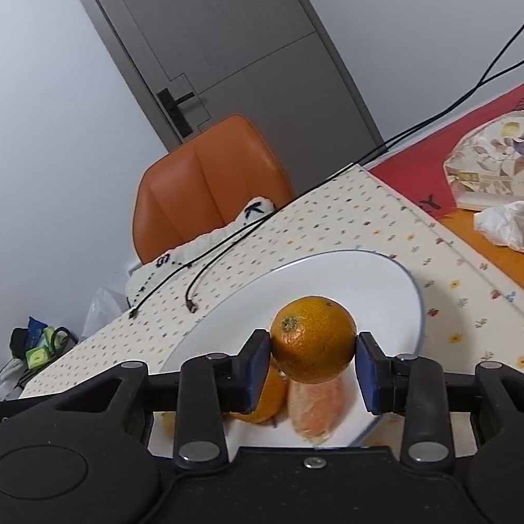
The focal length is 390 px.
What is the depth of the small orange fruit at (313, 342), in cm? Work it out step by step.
True size: about 3.1 cm
Edges: (313, 296), (313, 383)
Size in pixels = 383 - 296 = 87 px
Distance from the camera = focal length * true size / size in pixels = 390 * 3.1 / 87 = 13.9 cm
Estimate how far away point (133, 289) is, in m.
0.922
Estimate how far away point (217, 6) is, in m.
1.444
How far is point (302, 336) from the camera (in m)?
0.131
